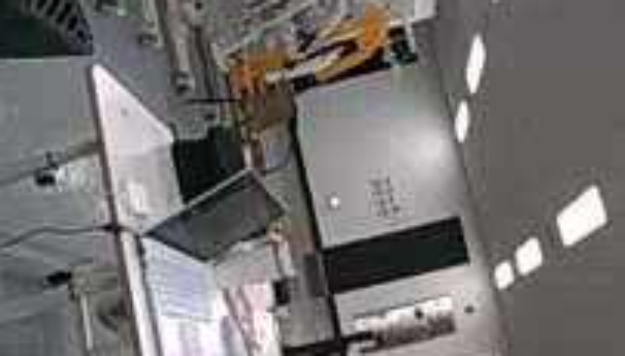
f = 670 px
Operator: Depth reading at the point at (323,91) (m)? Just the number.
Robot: 8.98
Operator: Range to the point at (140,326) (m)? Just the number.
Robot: 1.11
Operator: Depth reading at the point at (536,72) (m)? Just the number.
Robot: 5.58
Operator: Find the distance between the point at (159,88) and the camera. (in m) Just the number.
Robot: 4.17
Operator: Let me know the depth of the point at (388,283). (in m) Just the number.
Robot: 9.13
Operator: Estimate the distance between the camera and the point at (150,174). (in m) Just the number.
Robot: 1.38
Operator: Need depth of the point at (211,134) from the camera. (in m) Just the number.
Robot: 1.56
